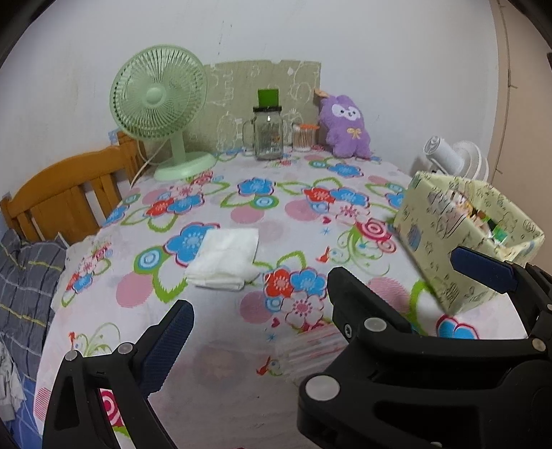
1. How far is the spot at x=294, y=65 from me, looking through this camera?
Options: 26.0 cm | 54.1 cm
54.1 cm
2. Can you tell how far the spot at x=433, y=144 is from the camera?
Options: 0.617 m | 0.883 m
0.617 m
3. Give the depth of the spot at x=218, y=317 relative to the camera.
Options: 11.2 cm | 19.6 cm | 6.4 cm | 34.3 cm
19.6 cm
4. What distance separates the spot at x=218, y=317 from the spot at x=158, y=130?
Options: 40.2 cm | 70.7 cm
40.2 cm
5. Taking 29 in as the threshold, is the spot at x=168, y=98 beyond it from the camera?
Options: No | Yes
No
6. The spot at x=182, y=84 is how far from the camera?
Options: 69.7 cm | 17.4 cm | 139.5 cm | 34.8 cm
34.8 cm
